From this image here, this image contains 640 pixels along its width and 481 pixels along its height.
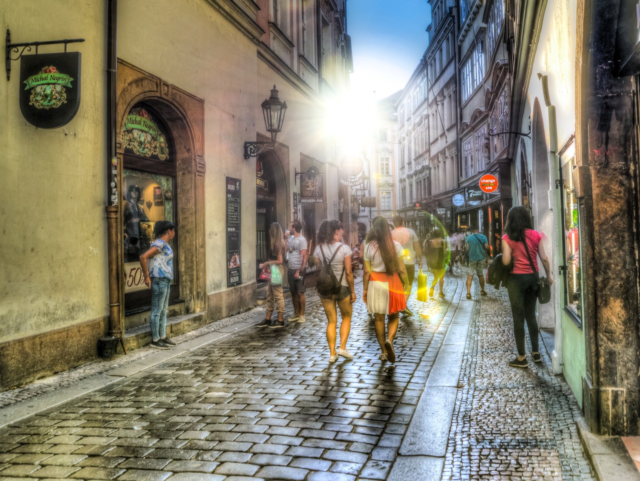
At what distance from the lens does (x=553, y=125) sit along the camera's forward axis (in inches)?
228

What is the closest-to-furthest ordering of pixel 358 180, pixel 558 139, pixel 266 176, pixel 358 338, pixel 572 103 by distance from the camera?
pixel 572 103 < pixel 558 139 < pixel 358 338 < pixel 266 176 < pixel 358 180

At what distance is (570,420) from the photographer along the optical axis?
4.50 meters

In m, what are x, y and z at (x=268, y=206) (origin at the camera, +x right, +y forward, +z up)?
(-1.45, 15.53, 0.95)

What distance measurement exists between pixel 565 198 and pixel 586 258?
1551mm

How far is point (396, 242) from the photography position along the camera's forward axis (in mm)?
7766

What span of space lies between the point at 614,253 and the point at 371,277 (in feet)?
10.7

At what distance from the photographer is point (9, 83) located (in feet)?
19.2

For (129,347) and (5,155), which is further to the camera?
(129,347)

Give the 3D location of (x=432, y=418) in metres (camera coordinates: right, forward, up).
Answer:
(0.96, 4.69, -1.52)

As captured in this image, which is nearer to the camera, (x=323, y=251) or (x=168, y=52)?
(x=323, y=251)

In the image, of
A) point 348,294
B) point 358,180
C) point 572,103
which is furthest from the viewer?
point 358,180

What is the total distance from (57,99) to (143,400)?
3365mm

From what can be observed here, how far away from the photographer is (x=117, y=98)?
25.4 ft

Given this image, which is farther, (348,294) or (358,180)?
(358,180)

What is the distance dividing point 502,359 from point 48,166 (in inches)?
233

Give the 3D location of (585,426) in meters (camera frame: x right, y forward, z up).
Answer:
(1.98, 4.11, -1.39)

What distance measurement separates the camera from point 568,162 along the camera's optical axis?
16.6 ft

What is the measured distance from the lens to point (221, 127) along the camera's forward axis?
36.6 feet

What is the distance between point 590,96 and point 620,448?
2417 millimetres

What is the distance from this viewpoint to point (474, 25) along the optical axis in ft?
93.0

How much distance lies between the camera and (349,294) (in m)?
7.05

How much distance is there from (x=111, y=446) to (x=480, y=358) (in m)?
4.52
